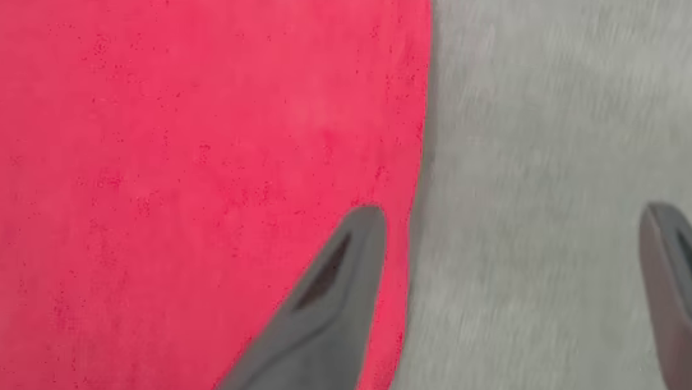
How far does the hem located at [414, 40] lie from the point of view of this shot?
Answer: 21.0 centimetres
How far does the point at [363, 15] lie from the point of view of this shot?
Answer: 21.5 centimetres
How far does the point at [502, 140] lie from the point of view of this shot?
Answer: 20.2 centimetres
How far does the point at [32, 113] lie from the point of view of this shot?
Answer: 23.1 centimetres
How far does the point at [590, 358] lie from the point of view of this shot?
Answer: 19.9 centimetres
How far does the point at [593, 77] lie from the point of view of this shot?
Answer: 19.6 centimetres
